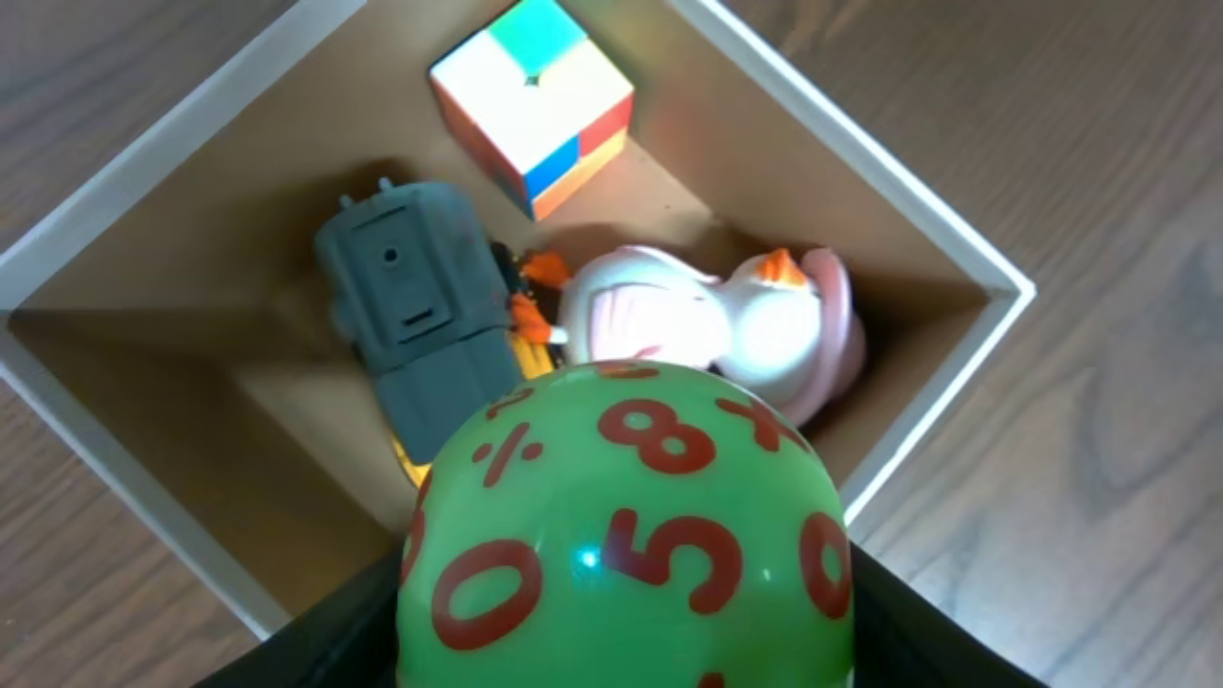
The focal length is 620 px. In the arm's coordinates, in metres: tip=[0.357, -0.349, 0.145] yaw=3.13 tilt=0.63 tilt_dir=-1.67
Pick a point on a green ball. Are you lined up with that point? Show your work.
Green ball: pixel (622, 536)
Where the gripper would land if lowered straight down: (610, 565)
Error right in the picture ≈ 0.000 m
Error up in the picture ≈ 0.009 m
Picture right, in the arm's axes = (cos(yaw), sin(yaw)) = (cos(3.13), sin(3.13)) = (-1.000, 0.012)
Picture up, in the arm's axes = (-sin(yaw), cos(yaw)) = (-0.012, -1.000)
Move = error right * picture right + error up * picture up = 0.000 * (-1.000, 0.012) + 0.009 * (-0.012, -1.000) = (0.000, -0.009) m
New position = tip + move = (0.357, -0.349) + (0.000, -0.009) = (0.357, -0.358) m
Length of the move = sqrt(0.000^2 + (-0.009)^2) = 0.009 m
Lined up (within 0.02 m)? 0.009 < 0.02, so yes
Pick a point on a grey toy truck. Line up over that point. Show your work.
Grey toy truck: pixel (411, 308)
Where the gripper would land if lowered straight down: (610, 565)
Error right in the picture ≈ -0.053 m
Error up in the picture ≈ 0.056 m
Picture right, in the arm's axes = (cos(yaw), sin(yaw)) = (cos(3.13), sin(3.13)) = (-1.000, 0.012)
Picture up, in the arm's axes = (-sin(yaw), cos(yaw)) = (-0.012, -1.000)
Move = error right * picture right + error up * picture up = -0.053 * (-1.000, 0.012) + 0.056 * (-0.012, -1.000) = (0.052, -0.057) m
New position = tip + move = (0.357, -0.349) + (0.052, -0.057) = (0.409, -0.406) m
Length of the move = sqrt(0.052^2 + (-0.057)^2) = 0.077 m
Lined up already (within 0.02 m)? 0.077 >= 0.02, so no
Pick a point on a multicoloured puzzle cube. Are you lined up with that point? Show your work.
Multicoloured puzzle cube: pixel (532, 100)
Where the gripper would land if lowered straight down: (610, 565)
Error right in the picture ≈ -0.023 m
Error up in the picture ≈ 0.132 m
Picture right, in the arm's axes = (cos(yaw), sin(yaw)) = (cos(3.13), sin(3.13)) = (-1.000, 0.012)
Picture up, in the arm's axes = (-sin(yaw), cos(yaw)) = (-0.012, -1.000)
Move = error right * picture right + error up * picture up = -0.023 * (-1.000, 0.012) + 0.132 * (-0.012, -1.000) = (0.021, -0.132) m
New position = tip + move = (0.357, -0.349) + (0.021, -0.132) = (0.378, -0.481) m
Length of the move = sqrt(0.021^2 + (-0.132)^2) = 0.134 m
Lined up (within 0.02 m)? 0.134 >= 0.02, so no
